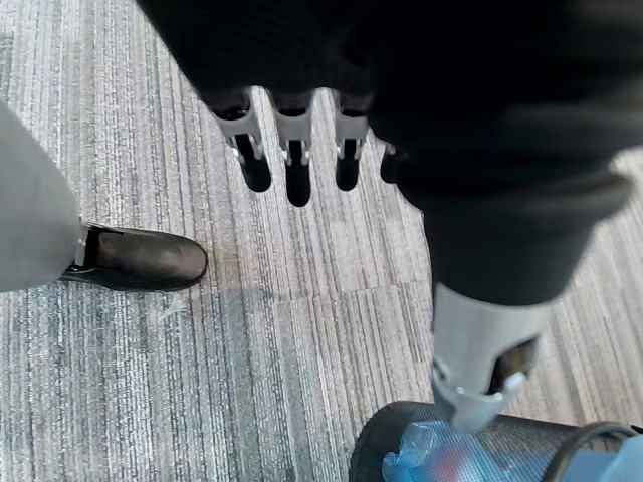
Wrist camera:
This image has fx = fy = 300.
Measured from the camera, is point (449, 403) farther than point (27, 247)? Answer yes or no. No
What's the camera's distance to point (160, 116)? Roughly 39.7 centimeters
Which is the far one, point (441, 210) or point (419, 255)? Point (419, 255)
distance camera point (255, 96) Roughly 46.6 centimeters
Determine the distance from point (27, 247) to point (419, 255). Roughly 46.9 centimeters
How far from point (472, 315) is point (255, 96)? Roughly 49.0 centimeters
